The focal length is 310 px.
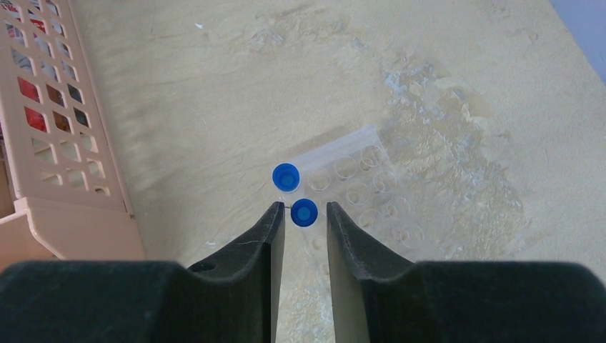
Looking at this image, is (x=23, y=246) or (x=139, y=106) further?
(x=139, y=106)

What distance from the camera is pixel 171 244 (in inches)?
8.92

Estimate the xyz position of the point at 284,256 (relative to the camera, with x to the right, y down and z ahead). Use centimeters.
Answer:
(-1.7, 5.7, 22.2)

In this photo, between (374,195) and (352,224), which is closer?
(352,224)

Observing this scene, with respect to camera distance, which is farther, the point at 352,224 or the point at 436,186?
the point at 436,186

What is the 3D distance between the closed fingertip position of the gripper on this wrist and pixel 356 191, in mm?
89

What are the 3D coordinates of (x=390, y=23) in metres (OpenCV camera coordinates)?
(0.069, -0.129, 0.260)

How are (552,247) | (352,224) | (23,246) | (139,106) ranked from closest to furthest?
(352,224) → (23,246) → (552,247) → (139,106)

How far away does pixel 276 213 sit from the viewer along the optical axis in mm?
126

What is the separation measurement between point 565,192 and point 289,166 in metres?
0.214

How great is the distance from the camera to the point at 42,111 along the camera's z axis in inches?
7.17

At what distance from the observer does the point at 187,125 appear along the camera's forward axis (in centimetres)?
24.6

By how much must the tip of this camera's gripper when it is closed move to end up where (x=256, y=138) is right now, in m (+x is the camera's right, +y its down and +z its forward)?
(-0.039, -0.045, 0.092)

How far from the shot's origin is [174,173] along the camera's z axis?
238 millimetres

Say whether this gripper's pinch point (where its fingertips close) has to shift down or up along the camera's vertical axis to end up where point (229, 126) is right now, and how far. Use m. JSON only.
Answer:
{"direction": "up", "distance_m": 0.055}

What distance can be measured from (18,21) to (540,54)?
37.7 cm

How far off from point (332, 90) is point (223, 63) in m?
0.094

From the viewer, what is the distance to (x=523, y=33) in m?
0.254

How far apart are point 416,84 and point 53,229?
0.831 feet

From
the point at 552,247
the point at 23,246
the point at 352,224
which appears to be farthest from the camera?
the point at 552,247

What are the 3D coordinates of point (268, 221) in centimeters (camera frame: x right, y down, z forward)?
(-1.5, 1.7, 11.6)

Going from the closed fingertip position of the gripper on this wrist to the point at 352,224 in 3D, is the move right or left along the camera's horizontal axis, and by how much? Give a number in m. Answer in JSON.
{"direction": "right", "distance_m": 0.018}

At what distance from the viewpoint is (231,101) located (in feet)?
0.817

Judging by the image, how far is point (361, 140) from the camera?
9.39 inches

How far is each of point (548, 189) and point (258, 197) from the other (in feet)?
0.704

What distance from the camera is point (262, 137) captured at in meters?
0.242
